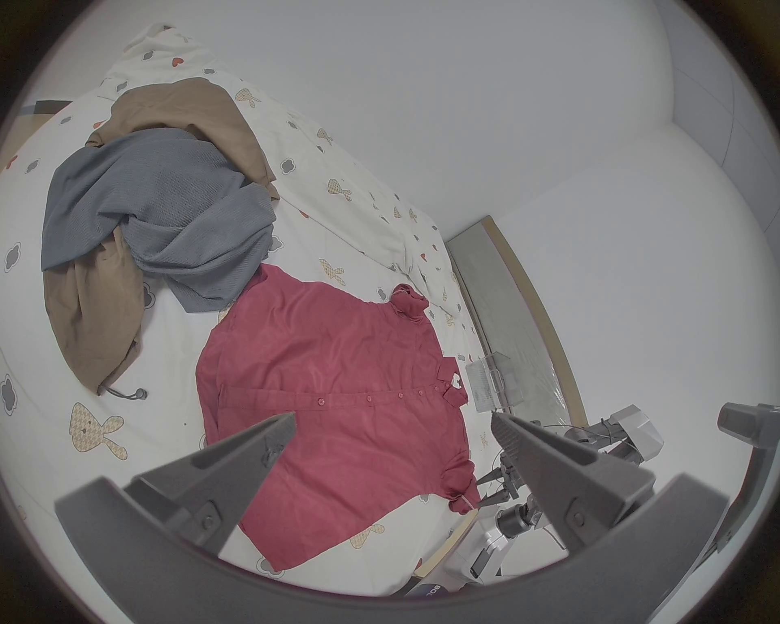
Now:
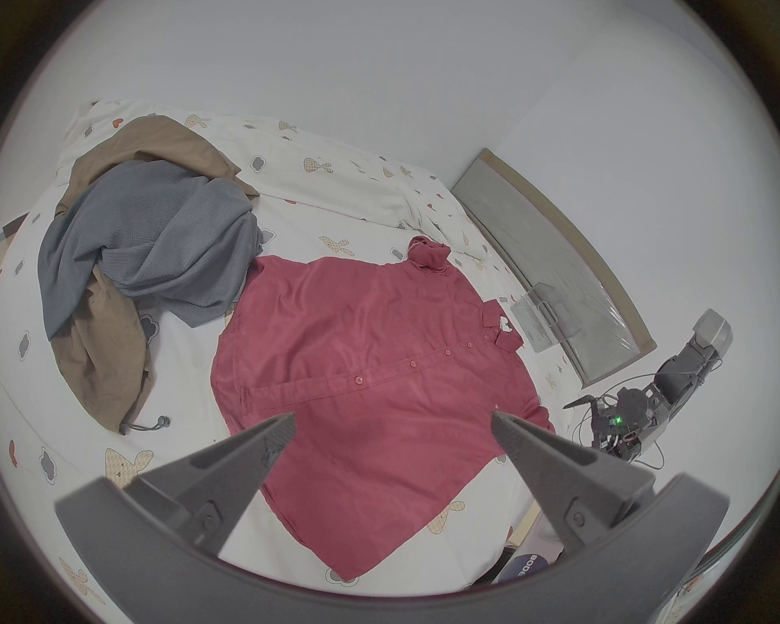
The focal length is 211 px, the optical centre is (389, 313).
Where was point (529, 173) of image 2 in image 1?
[519, 250]
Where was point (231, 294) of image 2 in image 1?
[233, 294]
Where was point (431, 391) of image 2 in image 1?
[378, 425]
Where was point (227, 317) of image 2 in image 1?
[221, 313]
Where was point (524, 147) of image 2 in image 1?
[523, 225]
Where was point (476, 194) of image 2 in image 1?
[467, 253]
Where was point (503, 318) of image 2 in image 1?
[456, 375]
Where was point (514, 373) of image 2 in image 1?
[453, 426]
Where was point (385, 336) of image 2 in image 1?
[352, 369]
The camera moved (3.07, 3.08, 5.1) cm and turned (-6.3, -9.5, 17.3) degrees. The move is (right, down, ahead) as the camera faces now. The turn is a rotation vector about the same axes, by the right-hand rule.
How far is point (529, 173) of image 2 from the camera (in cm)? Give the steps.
Same point in image 1: (519, 250)
Lens distortion: too large to triangulate
Depth by eye: about 101.1 cm
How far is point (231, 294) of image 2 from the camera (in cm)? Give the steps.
Same point in image 1: (233, 294)
Lens distortion: too large to triangulate
Depth by eye: about 24.4 cm
